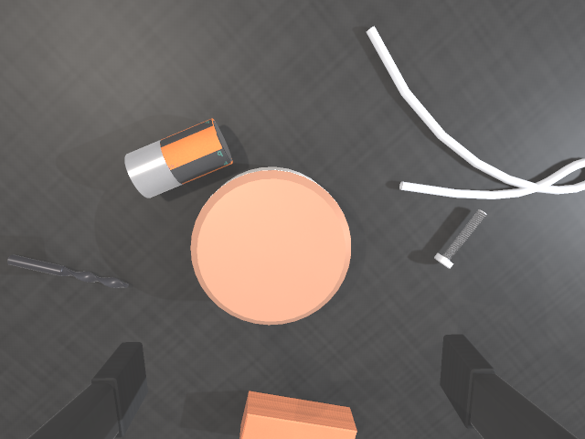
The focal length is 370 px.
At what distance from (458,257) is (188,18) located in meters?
0.21

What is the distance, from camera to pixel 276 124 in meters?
0.21

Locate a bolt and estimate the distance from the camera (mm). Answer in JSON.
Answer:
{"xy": [461, 239], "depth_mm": 225}

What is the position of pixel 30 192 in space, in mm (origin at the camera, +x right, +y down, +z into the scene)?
(-150, -15, 211)

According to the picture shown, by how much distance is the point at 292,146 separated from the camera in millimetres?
215

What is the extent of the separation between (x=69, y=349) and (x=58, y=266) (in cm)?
5.7

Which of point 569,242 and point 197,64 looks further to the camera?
point 569,242

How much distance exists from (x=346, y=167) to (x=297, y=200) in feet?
0.16

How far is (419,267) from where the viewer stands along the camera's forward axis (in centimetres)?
23.5

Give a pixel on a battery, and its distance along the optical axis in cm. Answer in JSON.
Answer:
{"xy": [178, 159], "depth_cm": 18.7}

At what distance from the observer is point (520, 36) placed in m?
0.21

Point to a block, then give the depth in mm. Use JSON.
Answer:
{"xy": [294, 419], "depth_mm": 228}

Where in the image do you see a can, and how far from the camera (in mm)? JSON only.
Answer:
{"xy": [271, 246], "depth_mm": 190}

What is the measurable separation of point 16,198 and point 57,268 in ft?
0.15

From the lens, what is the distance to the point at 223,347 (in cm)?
23.8

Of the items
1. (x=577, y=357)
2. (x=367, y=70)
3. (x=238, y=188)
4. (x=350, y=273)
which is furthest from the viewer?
(x=577, y=357)

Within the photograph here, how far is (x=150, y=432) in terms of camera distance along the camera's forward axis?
0.810 ft

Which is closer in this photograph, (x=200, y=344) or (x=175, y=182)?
(x=175, y=182)

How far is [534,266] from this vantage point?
24.0 cm

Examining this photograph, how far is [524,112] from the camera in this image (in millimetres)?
220

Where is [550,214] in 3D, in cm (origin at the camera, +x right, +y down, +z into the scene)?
(16.4, -0.3, 23.4)
